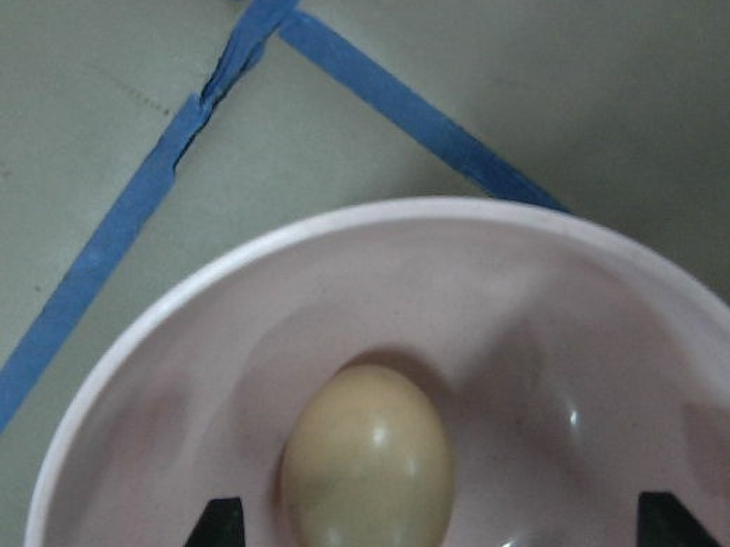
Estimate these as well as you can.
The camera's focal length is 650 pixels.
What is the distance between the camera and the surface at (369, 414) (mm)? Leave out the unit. 155
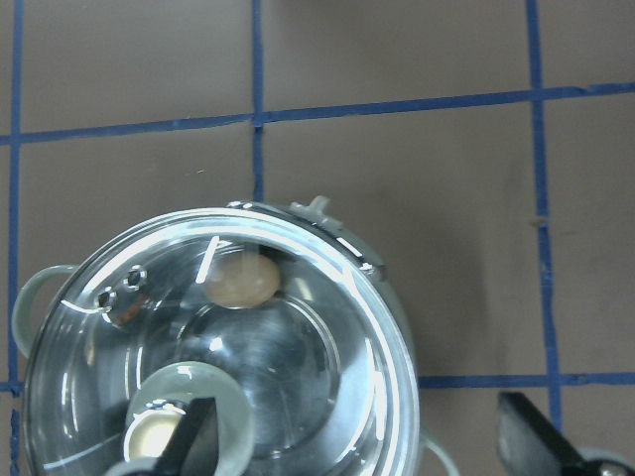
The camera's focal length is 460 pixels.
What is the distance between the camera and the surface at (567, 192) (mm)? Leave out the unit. 379
